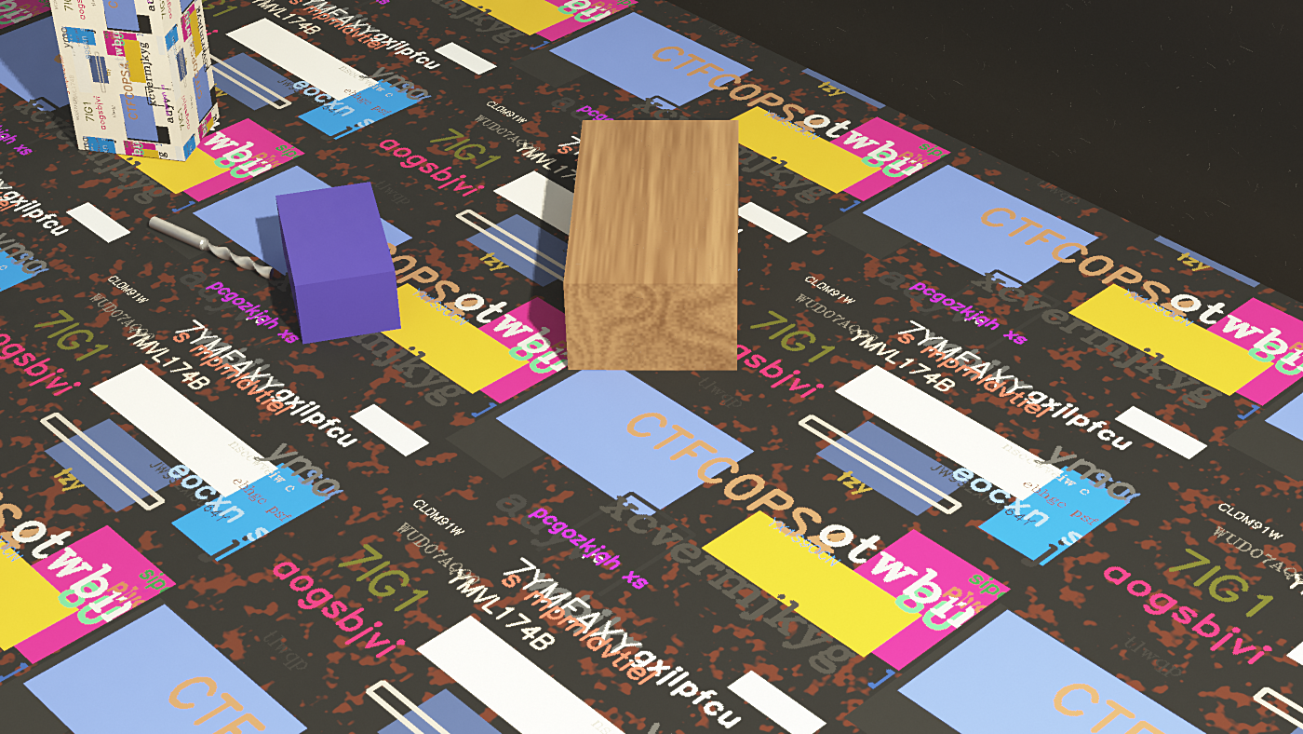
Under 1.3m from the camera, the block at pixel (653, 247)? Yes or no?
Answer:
yes
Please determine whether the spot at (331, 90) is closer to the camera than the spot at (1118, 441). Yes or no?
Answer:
no
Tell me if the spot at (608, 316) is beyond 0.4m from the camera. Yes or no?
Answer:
yes
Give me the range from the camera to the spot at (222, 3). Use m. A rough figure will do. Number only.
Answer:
1.05
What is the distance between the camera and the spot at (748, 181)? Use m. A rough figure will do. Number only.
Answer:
0.92
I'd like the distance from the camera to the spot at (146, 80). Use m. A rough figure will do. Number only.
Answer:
0.92
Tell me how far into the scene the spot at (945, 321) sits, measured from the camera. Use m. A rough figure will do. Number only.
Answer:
0.84
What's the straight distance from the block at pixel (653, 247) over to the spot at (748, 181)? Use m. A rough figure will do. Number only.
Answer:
0.12
